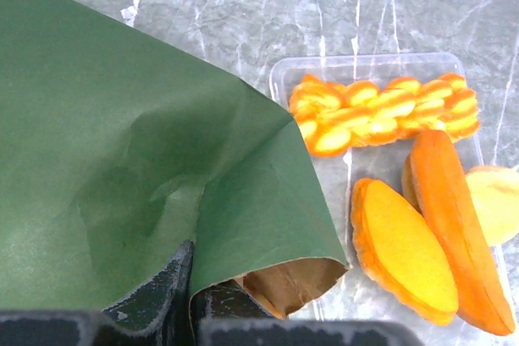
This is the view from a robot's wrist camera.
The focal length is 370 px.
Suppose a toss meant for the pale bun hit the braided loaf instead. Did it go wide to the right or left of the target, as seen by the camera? left
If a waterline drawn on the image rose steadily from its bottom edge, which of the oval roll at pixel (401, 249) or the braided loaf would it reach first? the oval roll
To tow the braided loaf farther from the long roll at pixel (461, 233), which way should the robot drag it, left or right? left
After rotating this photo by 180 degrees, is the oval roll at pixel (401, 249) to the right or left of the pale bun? right
